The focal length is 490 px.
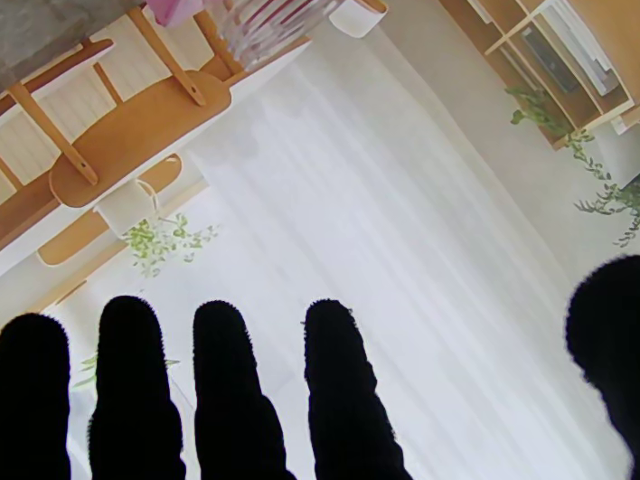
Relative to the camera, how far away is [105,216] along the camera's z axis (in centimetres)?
41.3

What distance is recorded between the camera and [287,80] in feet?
1.505

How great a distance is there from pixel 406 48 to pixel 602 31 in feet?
0.679

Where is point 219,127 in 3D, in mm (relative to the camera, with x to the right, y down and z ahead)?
(-92, -101, 440)

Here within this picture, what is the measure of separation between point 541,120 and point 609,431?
30.4 centimetres

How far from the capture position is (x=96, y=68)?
0.430 m

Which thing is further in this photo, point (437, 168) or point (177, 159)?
point (437, 168)

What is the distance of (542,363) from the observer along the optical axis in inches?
18.72

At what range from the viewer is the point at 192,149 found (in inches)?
17.03

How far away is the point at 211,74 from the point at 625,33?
424 mm

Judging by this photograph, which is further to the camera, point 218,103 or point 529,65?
point 529,65

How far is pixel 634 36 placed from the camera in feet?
1.767

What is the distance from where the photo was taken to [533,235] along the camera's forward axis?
487 mm

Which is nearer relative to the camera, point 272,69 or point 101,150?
point 101,150

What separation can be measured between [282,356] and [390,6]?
0.348m

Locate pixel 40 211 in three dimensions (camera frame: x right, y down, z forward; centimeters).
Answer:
(-24.2, -2.5, 40.8)

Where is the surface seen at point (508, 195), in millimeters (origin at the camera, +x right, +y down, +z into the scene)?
(177, -42, 485)

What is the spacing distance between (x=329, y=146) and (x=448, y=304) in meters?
0.181

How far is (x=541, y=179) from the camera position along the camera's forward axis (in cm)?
49.4

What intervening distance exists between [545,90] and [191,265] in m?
0.380

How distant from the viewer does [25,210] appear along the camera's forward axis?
40.7cm
